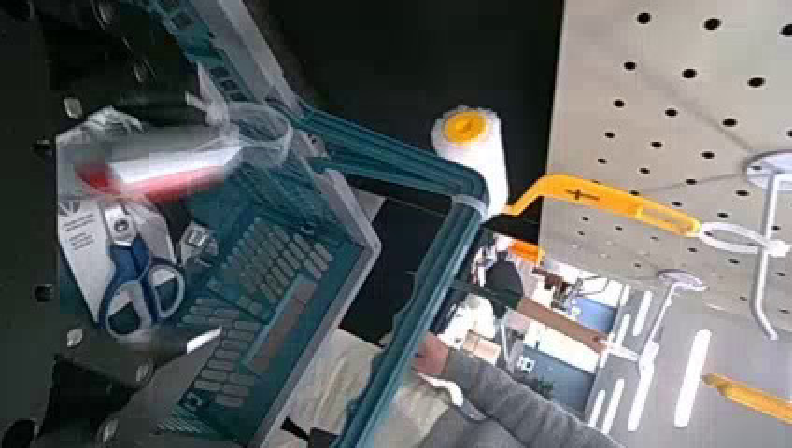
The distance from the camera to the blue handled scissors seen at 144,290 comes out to 31.3 cm.
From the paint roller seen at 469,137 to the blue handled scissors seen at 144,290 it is 27.0 cm.
